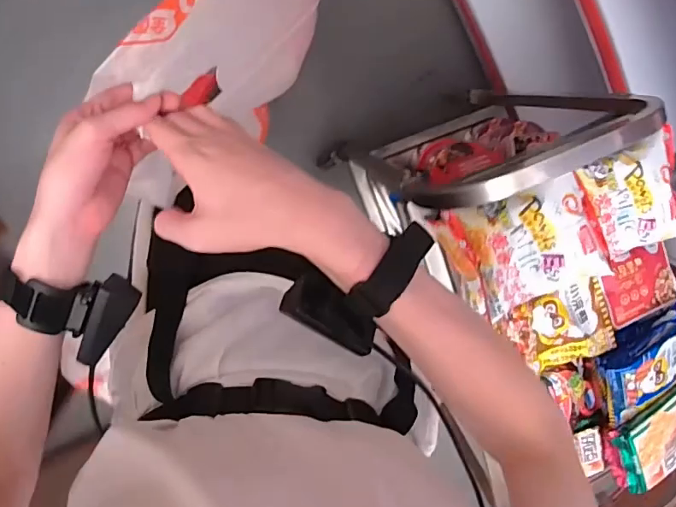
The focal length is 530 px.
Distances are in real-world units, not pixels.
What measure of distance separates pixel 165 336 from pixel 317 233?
0.185 m

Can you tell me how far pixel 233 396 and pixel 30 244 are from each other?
19.0 centimetres

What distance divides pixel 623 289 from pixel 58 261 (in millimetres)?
692

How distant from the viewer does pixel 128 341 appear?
45.8cm

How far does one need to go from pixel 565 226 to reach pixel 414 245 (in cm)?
31.0

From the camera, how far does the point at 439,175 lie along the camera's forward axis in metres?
0.964

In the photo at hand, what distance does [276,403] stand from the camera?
0.384 meters

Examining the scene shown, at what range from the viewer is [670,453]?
62.9 centimetres

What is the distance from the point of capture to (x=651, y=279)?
672 millimetres

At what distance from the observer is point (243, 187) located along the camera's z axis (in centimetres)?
32.5

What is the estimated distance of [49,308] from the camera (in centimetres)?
32.9

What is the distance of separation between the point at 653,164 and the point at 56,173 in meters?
0.647

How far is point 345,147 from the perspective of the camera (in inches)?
48.95

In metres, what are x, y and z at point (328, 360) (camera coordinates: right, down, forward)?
(-0.008, 0.088, 0.427)

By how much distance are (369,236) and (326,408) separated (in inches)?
5.69

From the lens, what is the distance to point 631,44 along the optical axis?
2.622 ft

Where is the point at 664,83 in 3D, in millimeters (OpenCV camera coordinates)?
(643, -327, 843)

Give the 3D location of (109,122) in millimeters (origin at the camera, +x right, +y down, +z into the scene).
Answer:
(-156, -91, 331)
